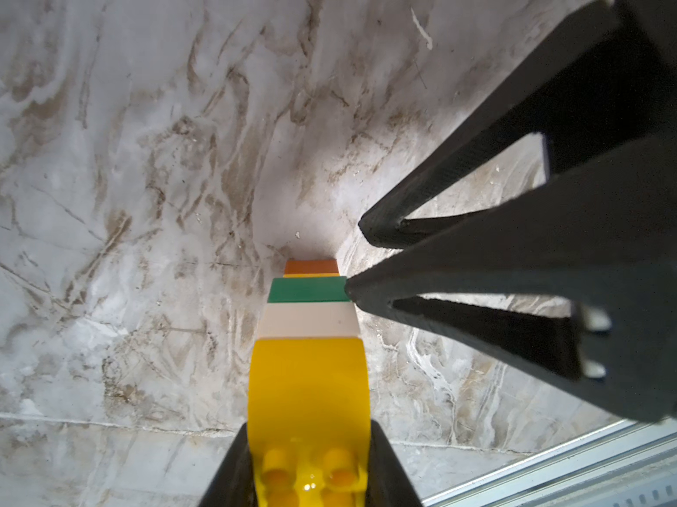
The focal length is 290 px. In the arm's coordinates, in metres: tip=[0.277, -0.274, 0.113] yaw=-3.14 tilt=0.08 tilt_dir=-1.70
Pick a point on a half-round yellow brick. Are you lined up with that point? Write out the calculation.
Half-round yellow brick: pixel (308, 382)
Going straight down, the gripper lands at: (311, 436)
Error right in the image ≈ -0.001 m
Error up in the image ≈ 0.026 m
Image right, in the arm's axes = (cos(yaw), sin(yaw)) = (cos(-3.14), sin(-3.14)) = (-1.000, -0.002)
Image up, in the arm's axes = (-sin(yaw), cos(yaw)) = (0.002, -1.000)
Move = error right · image right + error up · image up = -0.001 · (-1.000, -0.002) + 0.026 · (0.002, -1.000) = (0.001, -0.026) m
Goal = tip + move = (0.277, -0.274) + (0.001, -0.026) = (0.278, -0.300) m
Length of the move = √(0.001² + (-0.026)²) = 0.026 m
Lined up (within 0.02 m)? 0.026 ≥ 0.02, so no
